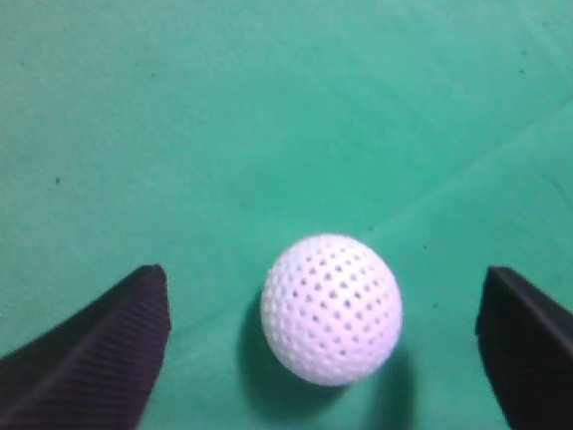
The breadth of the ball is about 0.039 meters.
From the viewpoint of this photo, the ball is 0.123 meters away.
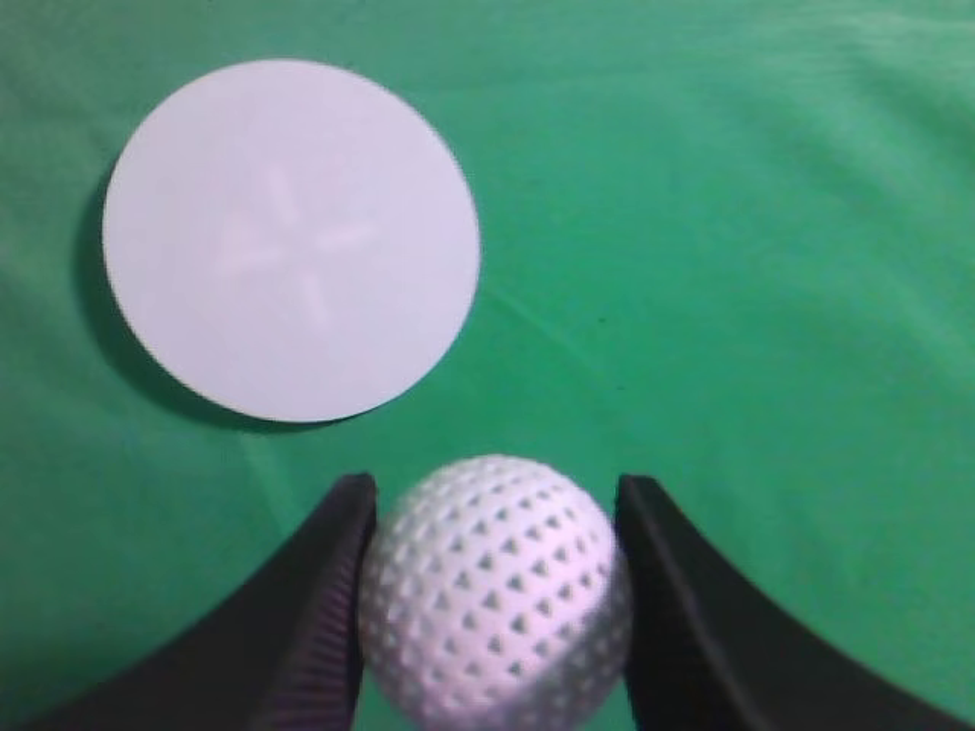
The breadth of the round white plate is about 0.120 meters.
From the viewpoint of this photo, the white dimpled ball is 0.095 meters away.
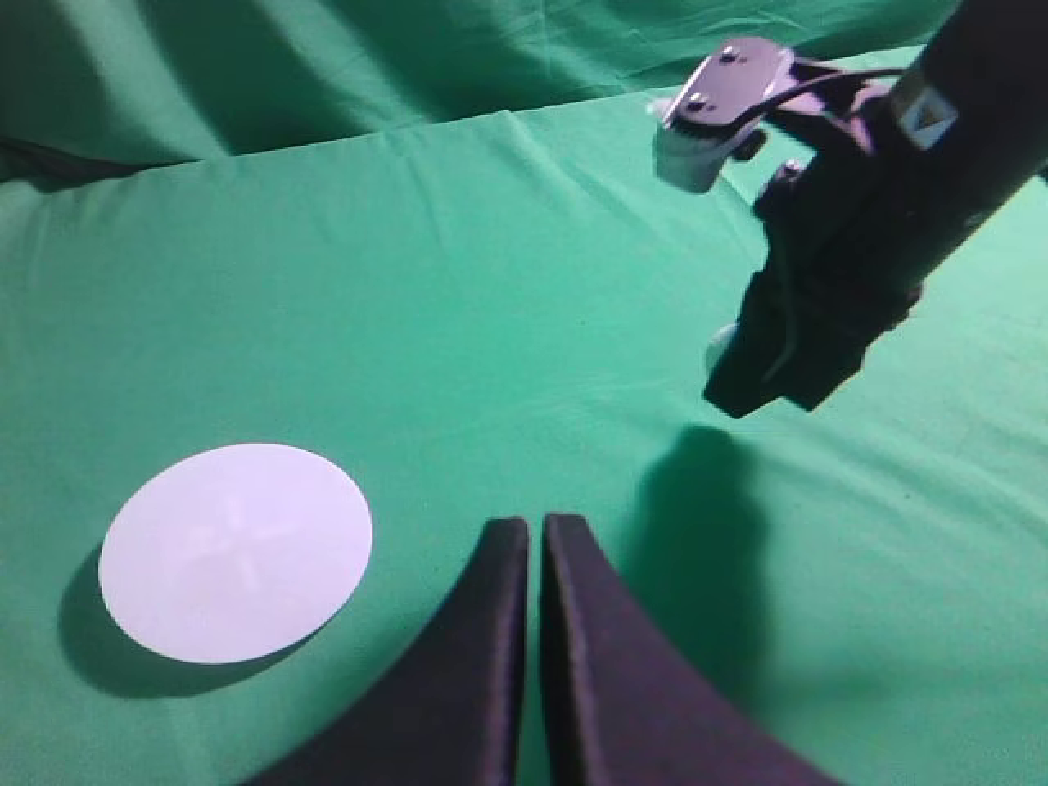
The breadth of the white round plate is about 0.118 meters.
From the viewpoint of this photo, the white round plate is 0.372 meters away.
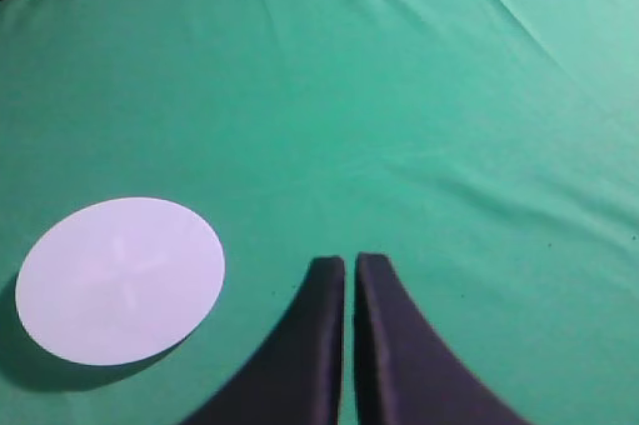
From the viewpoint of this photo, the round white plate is 0.371 meters away.
